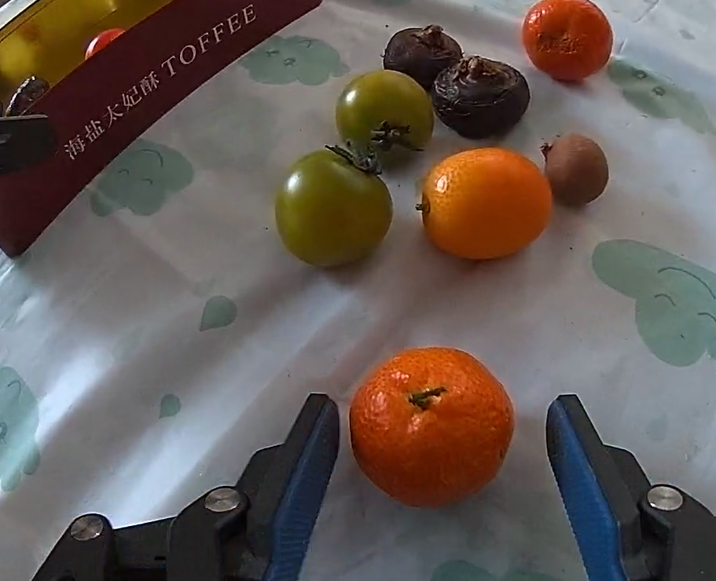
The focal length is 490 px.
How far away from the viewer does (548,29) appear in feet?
0.593

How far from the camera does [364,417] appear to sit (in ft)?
0.346

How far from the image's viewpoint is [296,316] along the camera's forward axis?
0.505 ft

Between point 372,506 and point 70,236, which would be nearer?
point 372,506

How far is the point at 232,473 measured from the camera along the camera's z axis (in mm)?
131

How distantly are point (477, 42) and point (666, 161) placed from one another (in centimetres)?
11.4

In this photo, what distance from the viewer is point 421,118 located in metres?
0.162

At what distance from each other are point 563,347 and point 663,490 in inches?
2.91

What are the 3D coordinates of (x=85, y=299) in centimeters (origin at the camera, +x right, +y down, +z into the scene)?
(-10.9, 0.4, 17.0)

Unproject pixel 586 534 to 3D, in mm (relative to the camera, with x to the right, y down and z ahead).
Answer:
(41, 46, 74)

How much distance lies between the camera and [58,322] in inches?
6.55

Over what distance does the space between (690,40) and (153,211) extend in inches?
12.36

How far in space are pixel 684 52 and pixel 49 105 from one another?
328mm

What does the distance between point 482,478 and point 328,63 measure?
20.3 centimetres

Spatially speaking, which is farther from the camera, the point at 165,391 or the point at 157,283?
the point at 157,283

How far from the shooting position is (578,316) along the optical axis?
14.2 centimetres

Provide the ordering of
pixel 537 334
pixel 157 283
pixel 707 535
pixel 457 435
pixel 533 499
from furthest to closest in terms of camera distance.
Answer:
pixel 157 283, pixel 537 334, pixel 533 499, pixel 457 435, pixel 707 535

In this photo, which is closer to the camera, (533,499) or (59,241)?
(533,499)

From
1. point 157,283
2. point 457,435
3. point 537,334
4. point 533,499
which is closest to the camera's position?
point 457,435

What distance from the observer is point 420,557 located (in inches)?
4.52

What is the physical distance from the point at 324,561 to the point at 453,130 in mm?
164

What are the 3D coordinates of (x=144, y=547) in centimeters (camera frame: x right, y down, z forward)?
(-3.9, 4.4, 7.0)

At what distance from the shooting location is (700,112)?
7.16 inches
